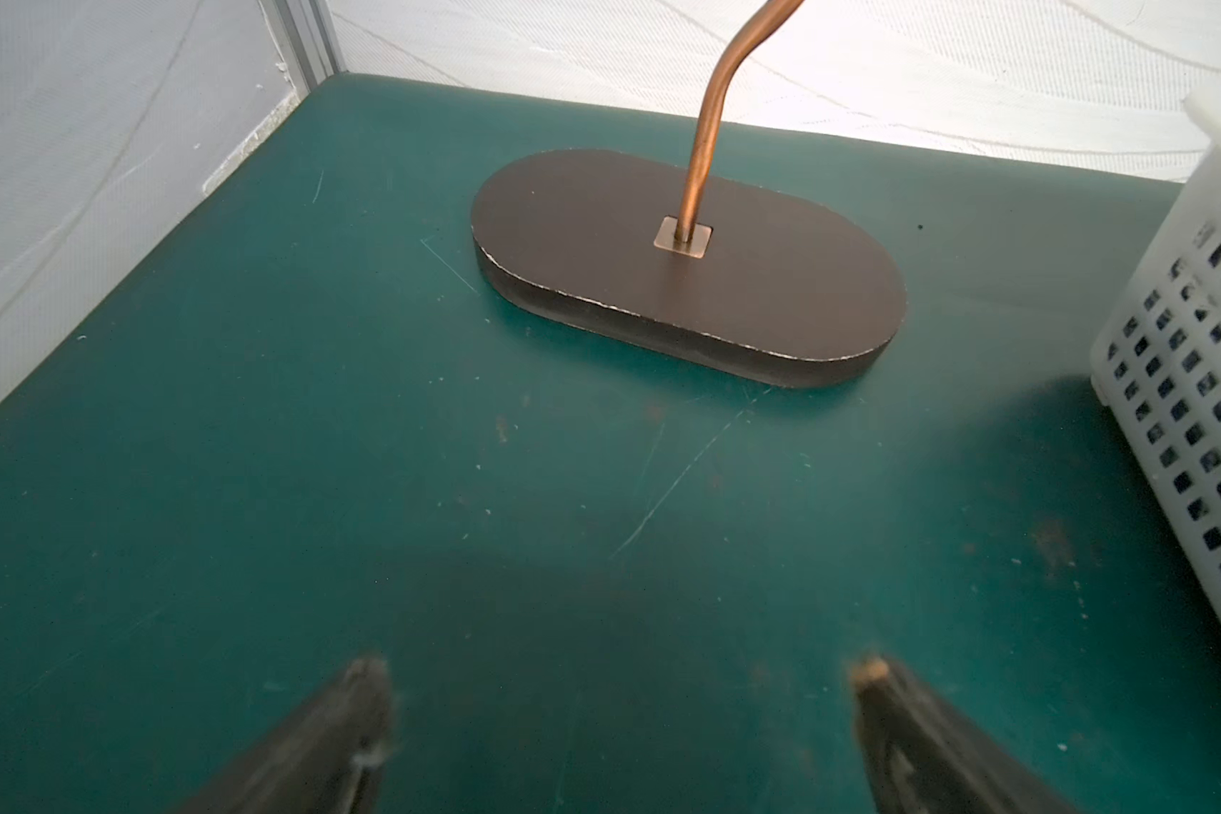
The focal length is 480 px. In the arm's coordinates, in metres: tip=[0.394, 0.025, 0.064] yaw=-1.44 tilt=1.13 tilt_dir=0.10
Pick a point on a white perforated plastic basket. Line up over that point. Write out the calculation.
White perforated plastic basket: at (1187, 309)
Going straight down, the gripper lands at: (616, 723)
Gap right in the image ≈ 0.205 m
Gap up in the image ≈ 0.115 m
Image right, in the arm's axes = (cos(yaw), sin(yaw)) = (cos(-1.44), sin(-1.44)) = (0.130, -0.991)
Image up, in the arm's axes = (-sin(yaw), cos(yaw)) = (0.991, 0.130)
Move = gap right · image right + gap up · image up = 0.205 · (0.130, -0.991) + 0.115 · (0.991, 0.130) = (0.141, -0.188) m
New position = tip + move = (0.394, 0.025) + (0.141, -0.188) = (0.535, -0.163) m
Distance to move = √(0.141² + (-0.188)²) = 0.235 m
Lined up to begin with (within 0.02 m)? 0.235 ≥ 0.02, so no
